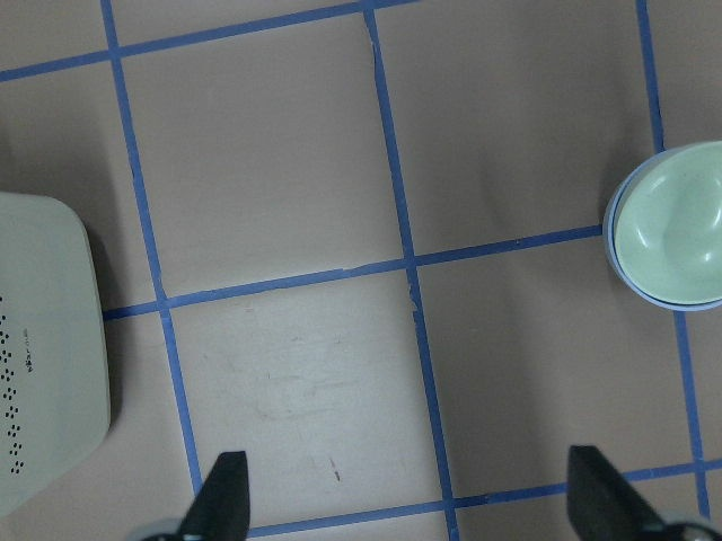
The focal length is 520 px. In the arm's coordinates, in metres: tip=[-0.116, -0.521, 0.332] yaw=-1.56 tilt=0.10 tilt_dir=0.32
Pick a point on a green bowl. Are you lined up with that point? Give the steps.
Green bowl: at (668, 219)
Spot straight below the gripper: (391, 326)
Error right in the picture ≈ 0.228 m
Error up in the picture ≈ 0.090 m
Picture right, in the arm's axes = (cos(yaw), sin(yaw)) = (cos(-1.56), sin(-1.56)) = (0.011, -1.000)
Picture up, in the arm's axes = (-sin(yaw), cos(yaw)) = (1.000, 0.011)
Move = error right * picture right + error up * picture up = 0.228 * (0.011, -1.000) + 0.090 * (1.000, 0.011) = (0.093, -0.227) m
Goal = tip + move = (-0.116, -0.521) + (0.093, -0.227) = (-0.023, -0.748) m
Distance to move = sqrt(0.093^2 + (-0.227)^2) = 0.245 m
Lined up (within 0.02 m)? 0.245 >= 0.02, so no
